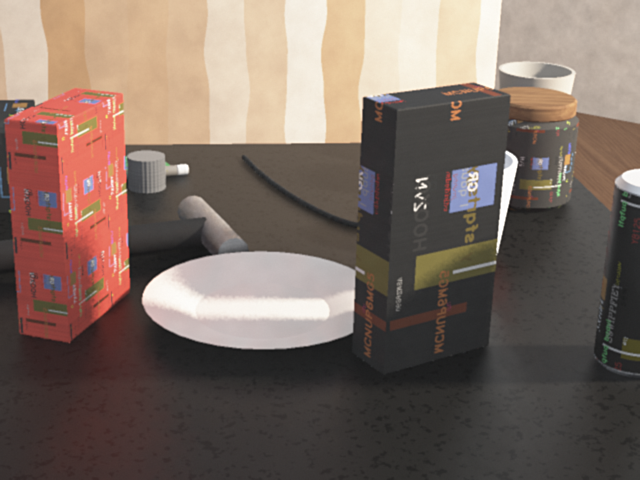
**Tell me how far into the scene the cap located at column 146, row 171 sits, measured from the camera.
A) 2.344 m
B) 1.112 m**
B) 1.112 m

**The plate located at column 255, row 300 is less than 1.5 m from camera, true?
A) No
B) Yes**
B) Yes

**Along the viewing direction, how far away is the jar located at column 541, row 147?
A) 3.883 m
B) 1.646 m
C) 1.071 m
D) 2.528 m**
C) 1.071 m

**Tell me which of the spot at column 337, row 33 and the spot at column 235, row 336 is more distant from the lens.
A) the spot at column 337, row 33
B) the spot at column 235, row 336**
A) the spot at column 337, row 33

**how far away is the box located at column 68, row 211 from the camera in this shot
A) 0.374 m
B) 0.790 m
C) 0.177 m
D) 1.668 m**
B) 0.790 m

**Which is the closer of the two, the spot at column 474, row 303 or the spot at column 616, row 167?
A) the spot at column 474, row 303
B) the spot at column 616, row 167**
A) the spot at column 474, row 303

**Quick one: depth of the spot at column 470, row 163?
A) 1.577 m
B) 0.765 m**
B) 0.765 m

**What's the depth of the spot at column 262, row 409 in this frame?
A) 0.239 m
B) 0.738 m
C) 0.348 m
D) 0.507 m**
B) 0.738 m

